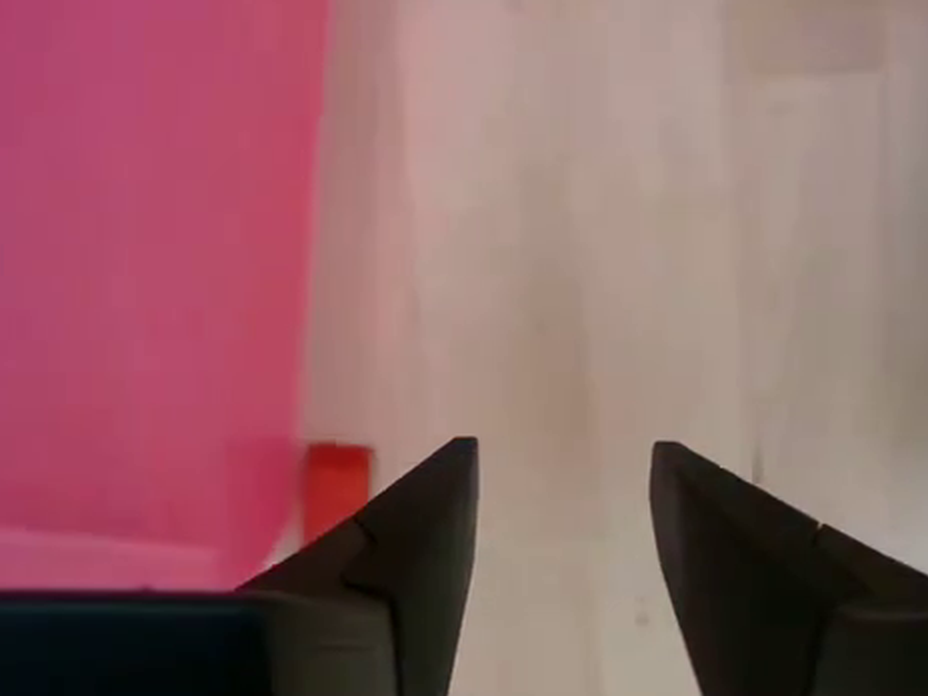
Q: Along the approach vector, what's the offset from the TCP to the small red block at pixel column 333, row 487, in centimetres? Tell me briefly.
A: Approx. 8.2 cm.
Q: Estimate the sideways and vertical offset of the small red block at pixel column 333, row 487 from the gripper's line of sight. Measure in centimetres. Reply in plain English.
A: 6.4 cm to the left and 5.4 cm down in the gripper's own frame.
